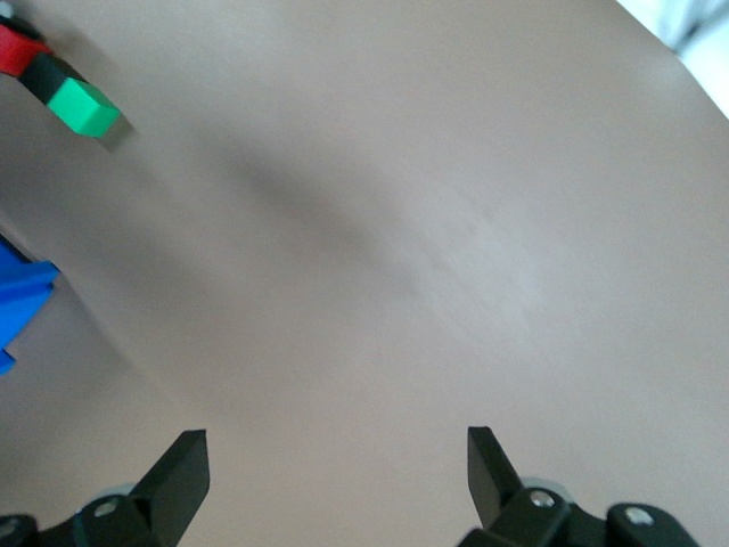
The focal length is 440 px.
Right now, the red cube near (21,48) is 44.5 cm from the gripper tips.
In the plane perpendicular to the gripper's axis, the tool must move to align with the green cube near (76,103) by 25.1 cm to the left and 18.8 cm up.
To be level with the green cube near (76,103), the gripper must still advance 25.9 cm.
